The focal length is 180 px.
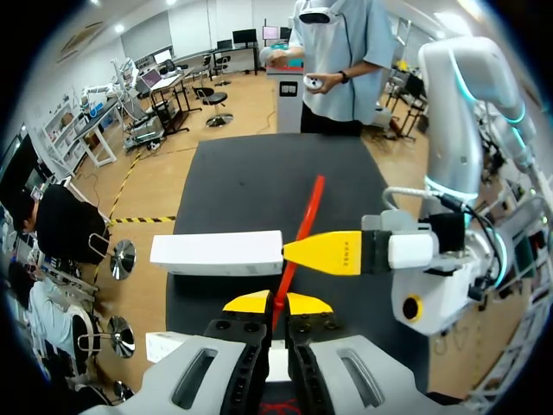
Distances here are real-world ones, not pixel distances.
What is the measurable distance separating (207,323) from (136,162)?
240.8cm

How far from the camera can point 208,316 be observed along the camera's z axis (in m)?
0.35

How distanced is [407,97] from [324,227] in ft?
15.41

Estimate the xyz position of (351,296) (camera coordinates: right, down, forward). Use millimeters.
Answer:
(167, 197, 380)

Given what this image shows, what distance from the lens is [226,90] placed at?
109.30 inches

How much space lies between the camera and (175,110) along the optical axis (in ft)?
7.29

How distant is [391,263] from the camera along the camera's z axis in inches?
3.61

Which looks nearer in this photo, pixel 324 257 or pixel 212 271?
pixel 324 257

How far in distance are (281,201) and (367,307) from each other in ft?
1.20

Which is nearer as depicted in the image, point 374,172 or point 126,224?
point 374,172

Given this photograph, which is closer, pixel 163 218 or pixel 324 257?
pixel 324 257

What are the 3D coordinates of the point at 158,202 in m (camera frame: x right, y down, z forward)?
(-1.153, -0.104, 1.453)

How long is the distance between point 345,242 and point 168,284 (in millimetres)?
457

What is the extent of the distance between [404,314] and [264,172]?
0.53 meters

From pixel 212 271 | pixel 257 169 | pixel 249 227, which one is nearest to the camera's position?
pixel 212 271

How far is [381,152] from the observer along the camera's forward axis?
190.6 centimetres

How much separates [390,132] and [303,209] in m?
2.53

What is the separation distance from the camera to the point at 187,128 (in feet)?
6.62

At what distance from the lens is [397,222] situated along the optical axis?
0.12 m

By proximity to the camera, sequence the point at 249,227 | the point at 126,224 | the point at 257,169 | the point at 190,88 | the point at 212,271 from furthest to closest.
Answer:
the point at 190,88 > the point at 126,224 > the point at 257,169 > the point at 249,227 > the point at 212,271

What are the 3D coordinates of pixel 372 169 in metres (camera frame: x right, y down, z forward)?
(0.340, -0.165, 0.601)

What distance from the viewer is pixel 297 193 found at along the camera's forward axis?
53.2cm

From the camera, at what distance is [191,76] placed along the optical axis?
10.795 feet
